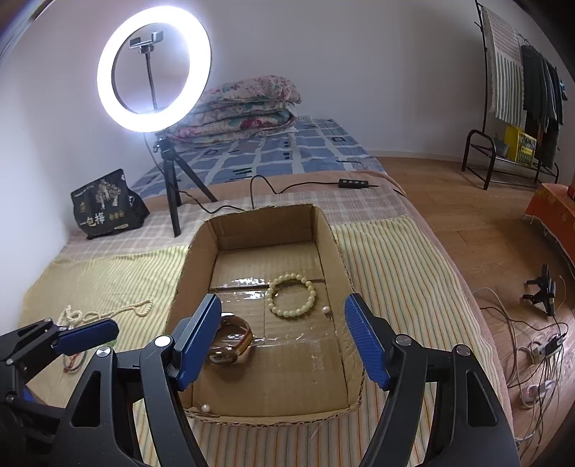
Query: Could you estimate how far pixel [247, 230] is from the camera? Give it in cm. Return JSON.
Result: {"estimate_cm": 32.2}
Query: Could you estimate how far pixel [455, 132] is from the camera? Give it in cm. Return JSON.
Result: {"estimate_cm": 127.1}
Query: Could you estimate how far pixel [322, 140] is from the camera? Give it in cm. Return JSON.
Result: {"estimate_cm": 88.4}
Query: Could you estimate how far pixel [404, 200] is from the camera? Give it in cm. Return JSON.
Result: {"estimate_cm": 40.7}
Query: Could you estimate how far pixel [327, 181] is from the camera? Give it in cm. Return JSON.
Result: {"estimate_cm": 50.6}
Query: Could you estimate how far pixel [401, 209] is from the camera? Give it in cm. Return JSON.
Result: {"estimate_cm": 37.5}
